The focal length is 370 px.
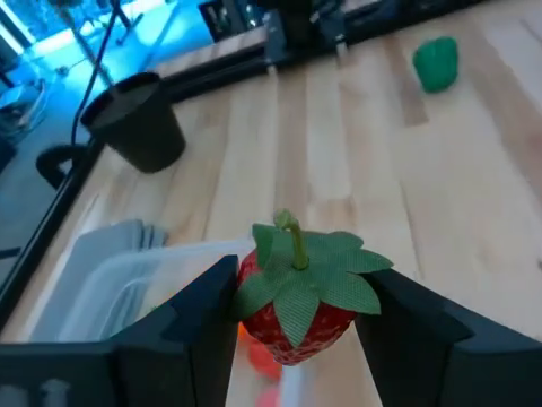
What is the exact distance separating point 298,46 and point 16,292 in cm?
50.7

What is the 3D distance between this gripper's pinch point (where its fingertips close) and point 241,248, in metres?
0.138

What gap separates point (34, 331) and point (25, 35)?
4945 millimetres

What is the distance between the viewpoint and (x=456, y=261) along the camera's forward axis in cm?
27.7

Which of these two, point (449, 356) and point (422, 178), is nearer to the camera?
point (449, 356)

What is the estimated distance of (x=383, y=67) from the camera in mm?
480

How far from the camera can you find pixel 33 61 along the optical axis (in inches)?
162.63

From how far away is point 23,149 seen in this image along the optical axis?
3466mm

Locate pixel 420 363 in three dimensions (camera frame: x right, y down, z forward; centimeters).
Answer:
(2.7, 2.9, 6.7)

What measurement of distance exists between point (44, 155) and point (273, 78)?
39.2 cm

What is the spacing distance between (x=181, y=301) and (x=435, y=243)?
0.264 m

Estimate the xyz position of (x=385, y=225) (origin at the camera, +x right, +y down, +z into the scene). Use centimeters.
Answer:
(9.9, 1.9, 32.1)

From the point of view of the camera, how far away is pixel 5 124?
3511 millimetres

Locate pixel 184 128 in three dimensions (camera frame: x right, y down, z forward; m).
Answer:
(-0.135, -0.117, 0.569)

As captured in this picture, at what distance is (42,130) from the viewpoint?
11.709 feet

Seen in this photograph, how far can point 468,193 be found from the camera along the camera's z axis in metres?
0.312

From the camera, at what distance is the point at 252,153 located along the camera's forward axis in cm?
46.0

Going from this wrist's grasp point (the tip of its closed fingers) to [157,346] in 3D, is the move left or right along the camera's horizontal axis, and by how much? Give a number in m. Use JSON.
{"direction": "left", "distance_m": 0.024}

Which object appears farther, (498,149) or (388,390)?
(498,149)

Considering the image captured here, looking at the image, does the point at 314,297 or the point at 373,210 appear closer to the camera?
the point at 314,297

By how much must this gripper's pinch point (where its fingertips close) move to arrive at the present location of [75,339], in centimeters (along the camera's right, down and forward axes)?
(-14.6, 7.7, 14.4)

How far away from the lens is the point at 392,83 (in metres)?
0.451

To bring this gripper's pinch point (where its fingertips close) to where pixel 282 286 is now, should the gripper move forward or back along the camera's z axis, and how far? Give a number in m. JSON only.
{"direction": "back", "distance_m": 0.024}

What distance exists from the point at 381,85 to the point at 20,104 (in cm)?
449.0

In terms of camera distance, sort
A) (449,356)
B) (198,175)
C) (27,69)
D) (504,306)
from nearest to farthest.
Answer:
(449,356) → (504,306) → (198,175) → (27,69)

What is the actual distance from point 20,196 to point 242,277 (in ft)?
11.156

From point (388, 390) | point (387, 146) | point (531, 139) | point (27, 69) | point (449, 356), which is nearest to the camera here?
point (449, 356)
